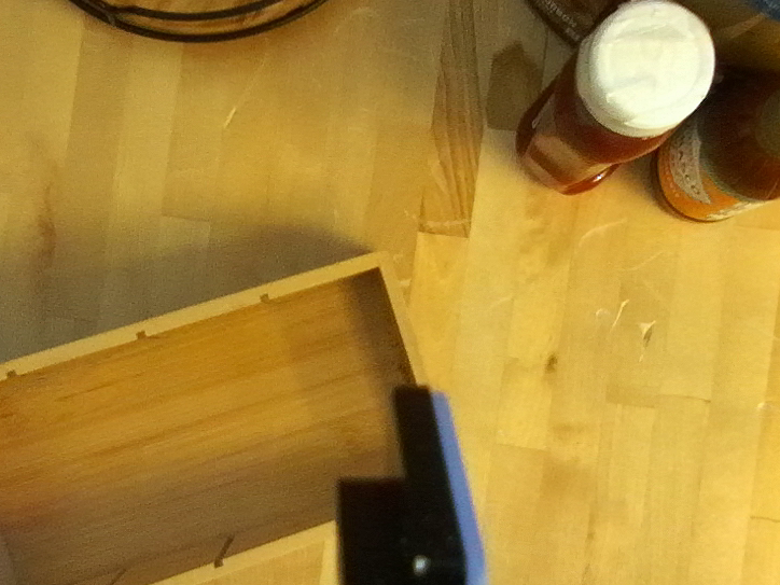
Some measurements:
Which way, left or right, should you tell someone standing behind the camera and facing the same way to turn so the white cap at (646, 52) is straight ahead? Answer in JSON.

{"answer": "right"}

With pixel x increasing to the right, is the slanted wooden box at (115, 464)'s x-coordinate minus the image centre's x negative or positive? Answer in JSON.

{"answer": "negative"}

